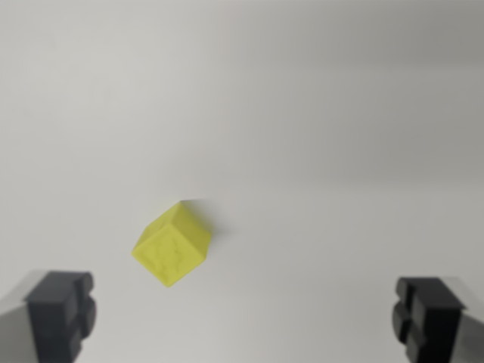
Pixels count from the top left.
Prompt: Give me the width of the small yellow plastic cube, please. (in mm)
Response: 82 millimeters.

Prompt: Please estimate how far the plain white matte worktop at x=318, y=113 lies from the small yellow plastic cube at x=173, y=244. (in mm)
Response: 195 millimeters.

